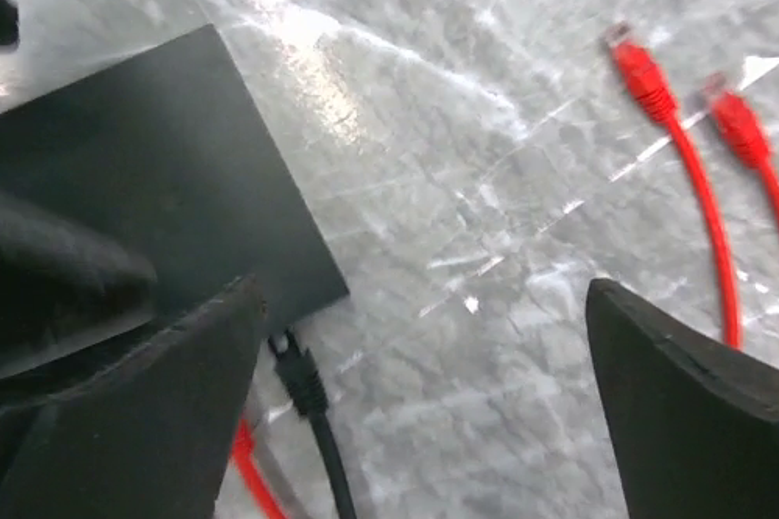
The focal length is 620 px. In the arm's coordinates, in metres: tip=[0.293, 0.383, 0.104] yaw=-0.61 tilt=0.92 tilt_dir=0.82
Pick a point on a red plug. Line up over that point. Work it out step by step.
Red plug: pixel (644, 80)
Spot straight below the gripper: (388, 271)
Gap right in the picture ~ 0.099 m
Gap up in the picture ~ 0.075 m
Picture right, in the arm's axes = (cos(yaw), sin(yaw)) = (cos(-0.61), sin(-0.61)) = (0.820, -0.573)
Picture up, in the arm's axes = (-sin(yaw), cos(yaw)) = (0.573, 0.820)
Move = gap right * picture right + gap up * picture up = 0.099 * (0.820, -0.573) + 0.075 * (0.573, 0.820) = (0.124, 0.005) m
Goal = tip + move = (0.293, 0.383) + (0.124, 0.005) = (0.417, 0.388) m
Distance to move = sqrt(0.124**2 + 0.005**2) = 0.124 m
Lined up before moving (within 0.02 m)? 0.124 >= 0.02, so no
